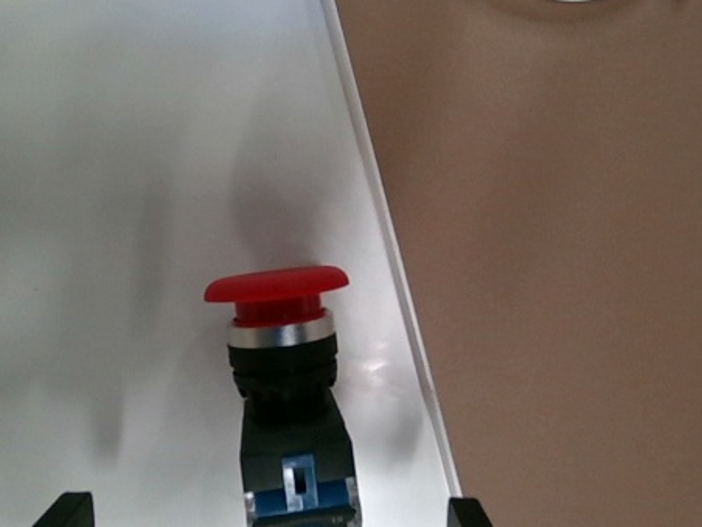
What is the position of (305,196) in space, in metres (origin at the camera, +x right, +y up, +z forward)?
(-0.022, 0.031, 0.280)

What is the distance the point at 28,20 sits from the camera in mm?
245

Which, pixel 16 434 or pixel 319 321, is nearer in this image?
pixel 319 321

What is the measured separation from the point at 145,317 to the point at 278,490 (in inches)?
4.61

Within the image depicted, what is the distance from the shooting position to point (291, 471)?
0.550ft

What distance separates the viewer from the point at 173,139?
261 mm

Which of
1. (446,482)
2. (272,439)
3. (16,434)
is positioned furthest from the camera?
(446,482)

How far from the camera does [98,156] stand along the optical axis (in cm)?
25.1

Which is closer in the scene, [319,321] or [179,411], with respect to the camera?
[319,321]

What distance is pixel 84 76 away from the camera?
0.252 meters

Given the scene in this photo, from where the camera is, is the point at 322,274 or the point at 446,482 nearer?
the point at 322,274

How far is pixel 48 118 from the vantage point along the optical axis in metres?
0.247

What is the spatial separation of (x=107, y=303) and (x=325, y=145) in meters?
0.122

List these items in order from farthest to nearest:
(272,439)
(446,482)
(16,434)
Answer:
(446,482)
(16,434)
(272,439)

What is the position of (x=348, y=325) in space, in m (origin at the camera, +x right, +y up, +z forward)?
(-0.001, -0.029, 0.279)

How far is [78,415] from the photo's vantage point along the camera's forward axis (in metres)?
0.241

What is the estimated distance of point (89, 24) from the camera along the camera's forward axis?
0.254 metres

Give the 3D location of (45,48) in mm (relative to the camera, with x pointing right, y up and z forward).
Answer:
(-128, 90, 248)

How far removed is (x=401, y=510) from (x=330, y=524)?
118 mm

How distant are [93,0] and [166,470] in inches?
7.96

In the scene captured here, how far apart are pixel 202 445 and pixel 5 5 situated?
200mm

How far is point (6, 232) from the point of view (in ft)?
0.784

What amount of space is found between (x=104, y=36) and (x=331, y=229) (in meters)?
0.129
